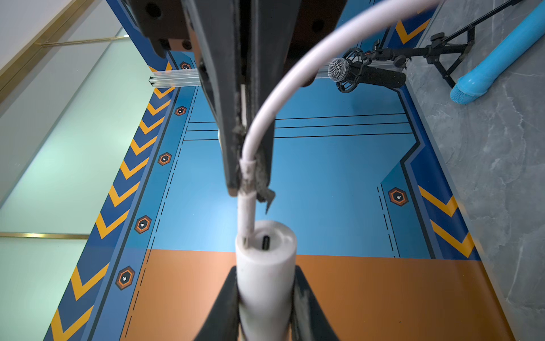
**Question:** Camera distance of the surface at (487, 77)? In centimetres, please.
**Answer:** Roughly 34.3 centimetres.

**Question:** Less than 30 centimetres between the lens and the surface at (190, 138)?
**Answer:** no

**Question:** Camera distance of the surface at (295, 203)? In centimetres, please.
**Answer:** 50.8 centimetres.

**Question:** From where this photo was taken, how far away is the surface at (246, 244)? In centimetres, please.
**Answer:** 7.1 centimetres or so.

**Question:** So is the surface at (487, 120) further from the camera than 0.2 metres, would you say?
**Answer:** yes

